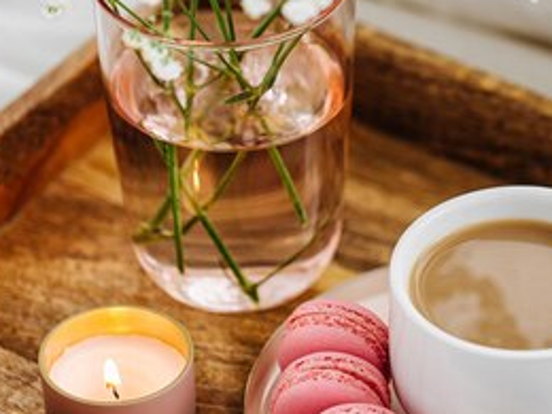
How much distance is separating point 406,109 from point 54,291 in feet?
0.76

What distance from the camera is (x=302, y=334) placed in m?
0.74

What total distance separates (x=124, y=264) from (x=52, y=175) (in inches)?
3.6

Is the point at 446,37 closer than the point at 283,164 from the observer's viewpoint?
No

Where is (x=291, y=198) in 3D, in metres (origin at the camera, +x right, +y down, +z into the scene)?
(0.01, 0.00, 0.81)

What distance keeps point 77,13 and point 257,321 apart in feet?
1.05

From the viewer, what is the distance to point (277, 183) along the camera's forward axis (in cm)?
80

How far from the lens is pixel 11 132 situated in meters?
0.91

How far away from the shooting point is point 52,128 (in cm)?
94

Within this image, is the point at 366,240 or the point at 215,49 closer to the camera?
the point at 215,49

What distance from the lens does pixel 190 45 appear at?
71cm

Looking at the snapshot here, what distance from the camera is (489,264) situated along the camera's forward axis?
72 centimetres

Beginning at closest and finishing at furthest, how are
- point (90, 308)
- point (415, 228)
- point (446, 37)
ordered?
1. point (415, 228)
2. point (90, 308)
3. point (446, 37)

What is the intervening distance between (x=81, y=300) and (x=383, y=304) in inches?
6.3

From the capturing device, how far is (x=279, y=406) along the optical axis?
72cm

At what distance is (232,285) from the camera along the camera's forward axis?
2.76 ft

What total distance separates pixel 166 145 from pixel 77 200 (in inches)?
6.4

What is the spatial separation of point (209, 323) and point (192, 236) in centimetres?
5

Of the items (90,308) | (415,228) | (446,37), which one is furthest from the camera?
(446,37)

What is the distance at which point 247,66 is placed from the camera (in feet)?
2.48

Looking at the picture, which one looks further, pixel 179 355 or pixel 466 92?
pixel 466 92

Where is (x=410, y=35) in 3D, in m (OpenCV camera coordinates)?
(0.08, -0.11, 1.03)

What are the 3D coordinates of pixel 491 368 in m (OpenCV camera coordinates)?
(0.08, 0.06, 0.66)
